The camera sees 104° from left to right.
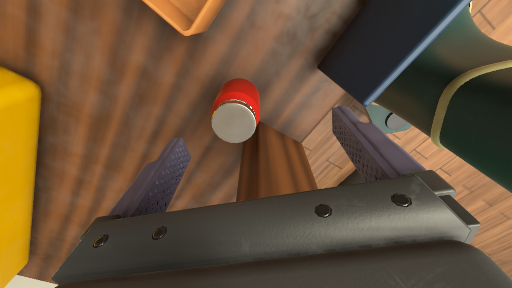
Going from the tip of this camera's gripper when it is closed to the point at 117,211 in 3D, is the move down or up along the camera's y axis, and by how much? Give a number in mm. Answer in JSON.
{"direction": "down", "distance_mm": 39}

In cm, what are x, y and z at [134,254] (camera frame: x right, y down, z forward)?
(-3.5, 3.2, 5.9)

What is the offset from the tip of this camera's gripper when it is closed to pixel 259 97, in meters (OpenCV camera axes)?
(0.005, -0.068, 0.176)

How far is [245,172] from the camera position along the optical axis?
0.915 ft

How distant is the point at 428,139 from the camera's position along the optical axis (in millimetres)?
1278

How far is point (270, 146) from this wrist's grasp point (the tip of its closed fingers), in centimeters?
15.1

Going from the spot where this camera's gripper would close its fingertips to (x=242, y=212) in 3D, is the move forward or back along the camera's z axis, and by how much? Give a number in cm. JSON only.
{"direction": "back", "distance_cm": 8.9}

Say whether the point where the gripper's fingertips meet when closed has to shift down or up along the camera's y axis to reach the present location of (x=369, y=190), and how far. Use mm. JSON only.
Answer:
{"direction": "down", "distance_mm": 21}

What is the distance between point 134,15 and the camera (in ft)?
0.91

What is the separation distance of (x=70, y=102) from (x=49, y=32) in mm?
106

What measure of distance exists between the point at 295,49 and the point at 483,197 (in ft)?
7.08

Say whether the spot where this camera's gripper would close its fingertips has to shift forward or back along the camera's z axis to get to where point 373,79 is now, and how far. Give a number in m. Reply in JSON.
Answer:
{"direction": "forward", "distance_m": 0.025}

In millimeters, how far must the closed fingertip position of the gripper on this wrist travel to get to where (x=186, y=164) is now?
57

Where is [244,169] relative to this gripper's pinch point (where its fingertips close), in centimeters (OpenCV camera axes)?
(-1.7, 4.4, 13.7)

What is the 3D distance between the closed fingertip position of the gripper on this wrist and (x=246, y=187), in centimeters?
11.2

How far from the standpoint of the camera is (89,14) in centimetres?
27.7

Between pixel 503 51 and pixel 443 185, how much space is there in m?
0.75

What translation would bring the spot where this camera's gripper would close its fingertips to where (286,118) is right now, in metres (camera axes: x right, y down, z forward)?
(0.054, -0.038, 0.205)

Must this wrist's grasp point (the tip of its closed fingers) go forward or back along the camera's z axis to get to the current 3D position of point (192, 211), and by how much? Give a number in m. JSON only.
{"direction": "back", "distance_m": 0.084}

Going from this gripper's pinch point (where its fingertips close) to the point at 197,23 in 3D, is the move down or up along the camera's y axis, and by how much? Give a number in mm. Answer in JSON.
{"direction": "up", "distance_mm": 120}
